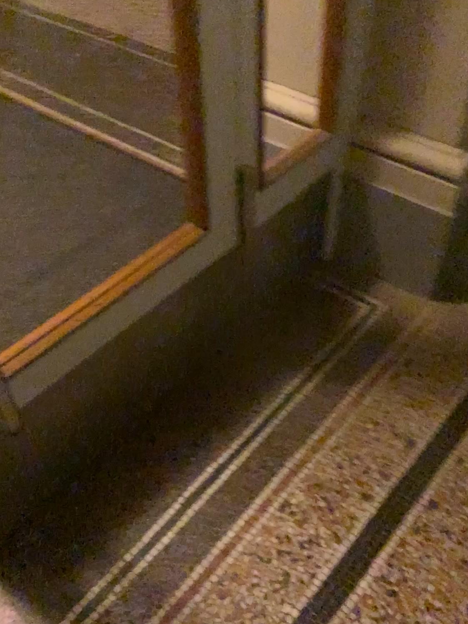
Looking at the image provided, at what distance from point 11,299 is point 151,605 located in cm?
98

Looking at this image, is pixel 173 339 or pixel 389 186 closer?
pixel 173 339

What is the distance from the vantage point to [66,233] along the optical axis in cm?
210

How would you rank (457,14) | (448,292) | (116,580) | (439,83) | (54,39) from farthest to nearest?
1. (54,39)
2. (448,292)
3. (439,83)
4. (457,14)
5. (116,580)

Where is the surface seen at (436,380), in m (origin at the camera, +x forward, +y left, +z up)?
(1.67, -0.50, -0.17)

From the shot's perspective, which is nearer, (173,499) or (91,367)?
(91,367)

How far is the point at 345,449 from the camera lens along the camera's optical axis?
153 cm

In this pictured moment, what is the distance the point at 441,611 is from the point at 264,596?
342mm

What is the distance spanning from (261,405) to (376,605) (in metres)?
0.52

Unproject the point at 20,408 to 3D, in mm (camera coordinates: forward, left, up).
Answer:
(1211, 394, -178)

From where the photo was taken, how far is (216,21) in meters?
1.15

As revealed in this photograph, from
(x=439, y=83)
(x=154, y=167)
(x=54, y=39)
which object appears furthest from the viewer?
(x=54, y=39)

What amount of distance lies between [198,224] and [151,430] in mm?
515

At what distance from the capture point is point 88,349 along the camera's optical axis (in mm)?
1296

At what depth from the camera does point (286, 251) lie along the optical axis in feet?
5.67

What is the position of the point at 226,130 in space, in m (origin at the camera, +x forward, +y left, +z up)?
(1.31, 0.01, 0.36)

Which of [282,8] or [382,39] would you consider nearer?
[382,39]

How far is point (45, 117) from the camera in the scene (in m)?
2.63

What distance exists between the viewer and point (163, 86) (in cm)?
280

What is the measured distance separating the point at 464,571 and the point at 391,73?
1.13 metres

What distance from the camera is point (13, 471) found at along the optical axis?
4.26ft

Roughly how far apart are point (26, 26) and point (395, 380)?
2.62 m

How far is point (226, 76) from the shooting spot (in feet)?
4.07
